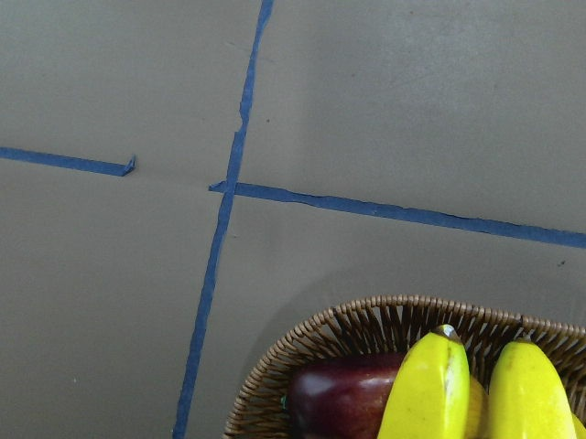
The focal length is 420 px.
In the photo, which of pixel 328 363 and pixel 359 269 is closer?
pixel 328 363

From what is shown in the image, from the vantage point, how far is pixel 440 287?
0.30 m

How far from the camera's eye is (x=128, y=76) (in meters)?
0.36

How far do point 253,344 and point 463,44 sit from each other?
273mm

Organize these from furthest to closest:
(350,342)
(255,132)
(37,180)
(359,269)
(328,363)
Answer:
1. (37,180)
2. (255,132)
3. (359,269)
4. (350,342)
5. (328,363)

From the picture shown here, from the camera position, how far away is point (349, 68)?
32.8cm

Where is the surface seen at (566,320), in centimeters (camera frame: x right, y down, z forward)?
(18.2, 6.9, 28.2)

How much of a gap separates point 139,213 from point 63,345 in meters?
0.12

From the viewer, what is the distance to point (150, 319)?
333mm

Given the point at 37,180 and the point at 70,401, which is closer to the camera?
the point at 70,401

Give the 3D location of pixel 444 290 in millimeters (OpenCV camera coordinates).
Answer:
(105, 51, 297)

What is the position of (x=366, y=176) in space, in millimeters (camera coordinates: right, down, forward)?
(54, -31, 316)

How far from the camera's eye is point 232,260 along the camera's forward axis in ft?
1.07

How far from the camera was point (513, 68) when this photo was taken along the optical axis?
1.005 ft

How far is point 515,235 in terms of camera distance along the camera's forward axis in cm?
29.4

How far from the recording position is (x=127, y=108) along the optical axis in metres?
0.36

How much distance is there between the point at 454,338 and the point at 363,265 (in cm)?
9.6

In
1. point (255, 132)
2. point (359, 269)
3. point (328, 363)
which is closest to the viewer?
point (328, 363)

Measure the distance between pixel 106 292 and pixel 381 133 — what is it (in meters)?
0.25

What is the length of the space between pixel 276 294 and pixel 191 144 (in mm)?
139

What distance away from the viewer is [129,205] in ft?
1.14

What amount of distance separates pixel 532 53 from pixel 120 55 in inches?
12.94
